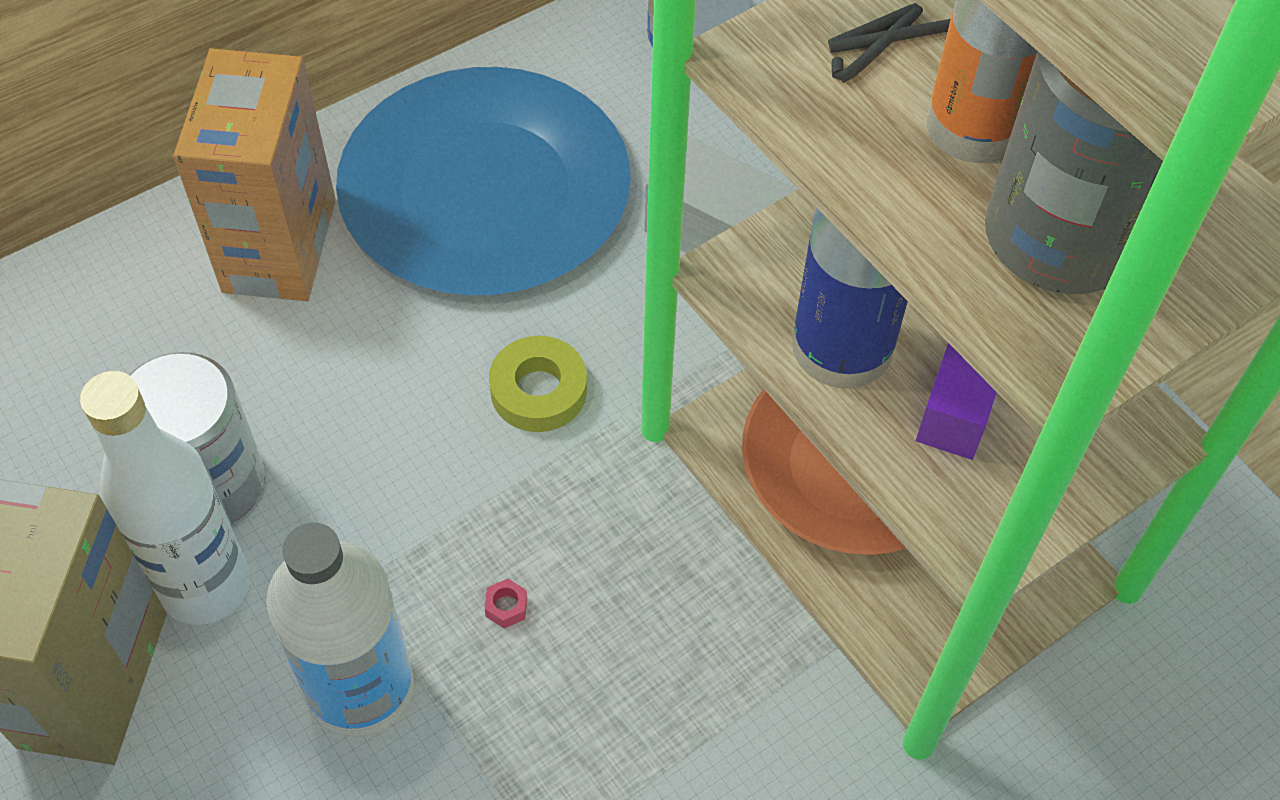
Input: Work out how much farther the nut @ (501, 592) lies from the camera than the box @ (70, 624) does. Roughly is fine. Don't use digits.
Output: Six inches
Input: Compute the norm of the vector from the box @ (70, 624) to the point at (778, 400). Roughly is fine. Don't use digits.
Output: Sixteen inches
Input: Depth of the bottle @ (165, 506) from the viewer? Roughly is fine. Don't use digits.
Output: Thirty-six inches
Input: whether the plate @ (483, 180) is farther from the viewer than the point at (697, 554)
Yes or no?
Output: Yes
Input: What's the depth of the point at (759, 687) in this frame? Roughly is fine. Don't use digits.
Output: Forty inches
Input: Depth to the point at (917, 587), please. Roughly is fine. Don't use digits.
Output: Forty-one inches
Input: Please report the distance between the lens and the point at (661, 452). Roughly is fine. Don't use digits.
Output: Forty-three inches
